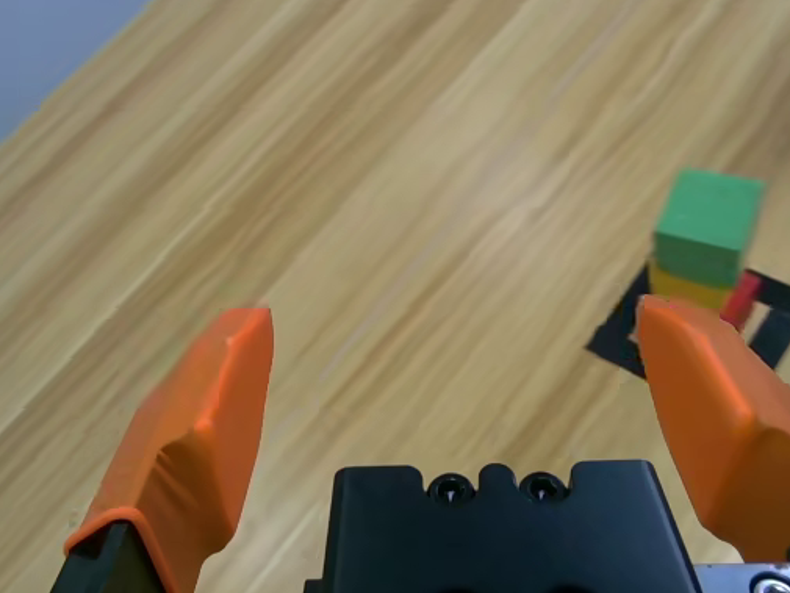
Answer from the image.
> Someone sees this photo reflected in a mirror. Which half, right or left, should they look at to find the yellow cube at (664,283)? Format: JSON
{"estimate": "left"}
> Would the yellow cube at (664,283) be left of centre in a horizontally flipped copy of this image? Format: JSON
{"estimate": "yes"}
